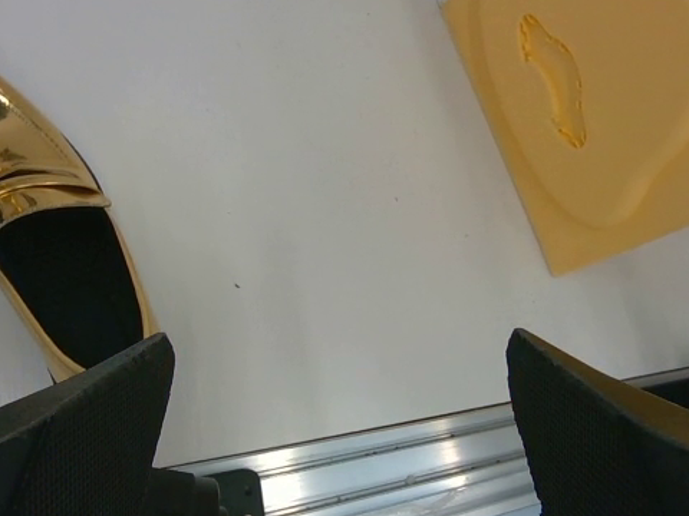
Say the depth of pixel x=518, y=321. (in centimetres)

56.5cm

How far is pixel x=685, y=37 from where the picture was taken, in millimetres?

451mm

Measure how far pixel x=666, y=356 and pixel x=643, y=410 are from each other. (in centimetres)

64.3cm

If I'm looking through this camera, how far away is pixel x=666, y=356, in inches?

25.1in

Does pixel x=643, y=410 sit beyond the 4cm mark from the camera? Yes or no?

yes

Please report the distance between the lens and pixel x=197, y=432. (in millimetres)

408mm

